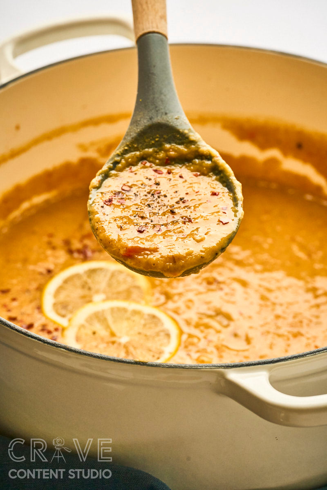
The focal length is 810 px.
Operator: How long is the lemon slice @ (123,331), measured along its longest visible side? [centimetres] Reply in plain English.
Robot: Approximately 5.8 cm.
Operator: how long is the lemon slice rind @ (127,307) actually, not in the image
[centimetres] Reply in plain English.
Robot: Approximately 5.8 cm.
